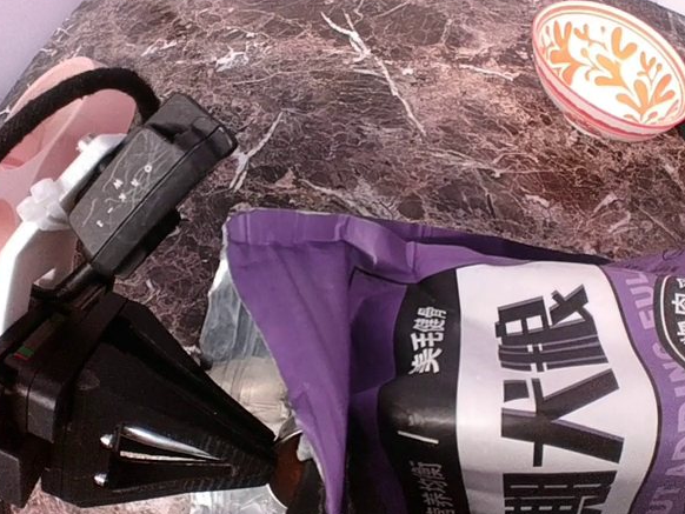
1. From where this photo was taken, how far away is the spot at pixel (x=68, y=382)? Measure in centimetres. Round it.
Looks like 9 centimetres.
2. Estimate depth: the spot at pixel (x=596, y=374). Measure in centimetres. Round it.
That's 8 centimetres.
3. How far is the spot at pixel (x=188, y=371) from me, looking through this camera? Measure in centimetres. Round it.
14 centimetres from the camera.
